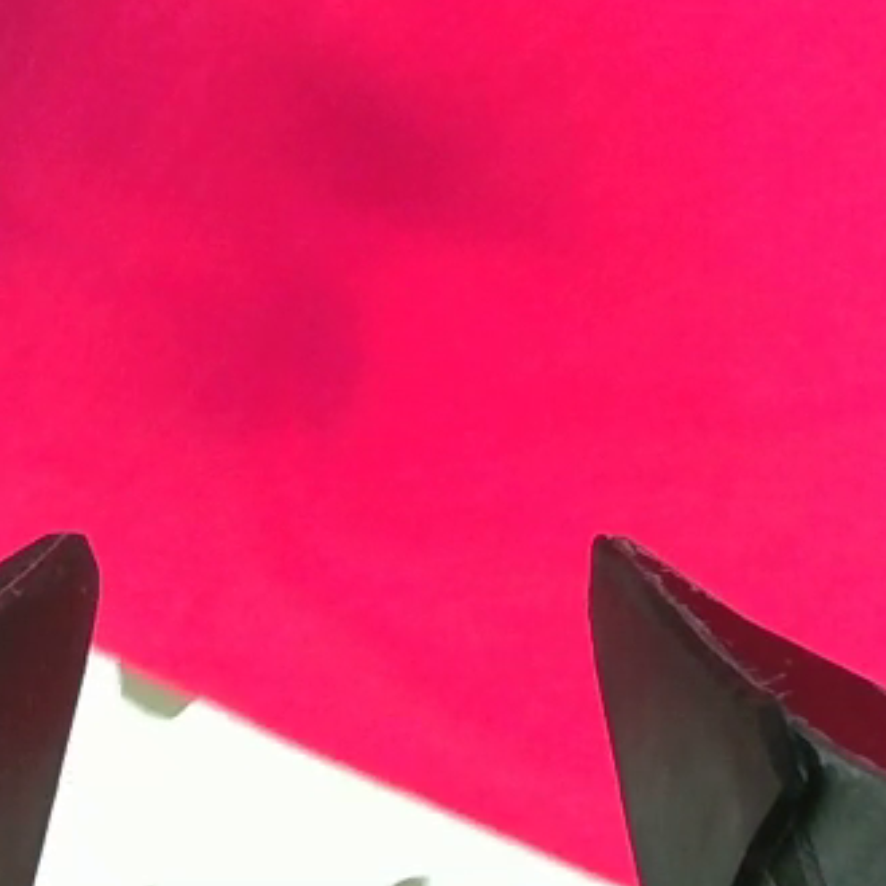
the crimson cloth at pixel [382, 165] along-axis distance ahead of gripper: 3 inches
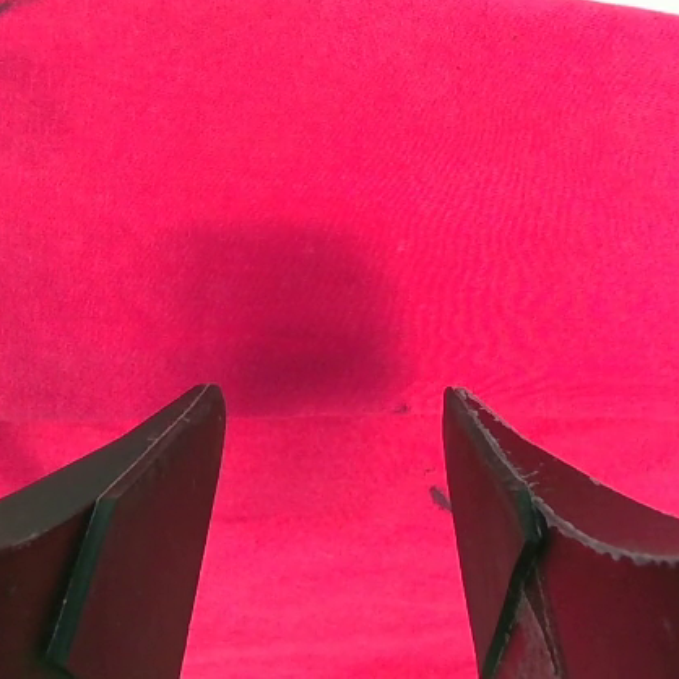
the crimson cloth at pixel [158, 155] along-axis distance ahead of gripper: 2 inches
